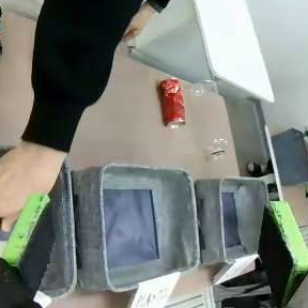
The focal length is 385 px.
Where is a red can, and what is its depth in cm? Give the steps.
Location: (172, 102)
Opposite edges: (168, 79), (175, 126)
Apparent span = sqrt((175 - 168)**2 + (126 - 79)**2) = 48 px
Real span ~ 11.9 cm
Distance = focal length * real span / apparent span = 385 * 11.9 / 48 = 95.4 cm
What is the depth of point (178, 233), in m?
0.805
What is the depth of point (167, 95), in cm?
95.2
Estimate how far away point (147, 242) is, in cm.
77.2
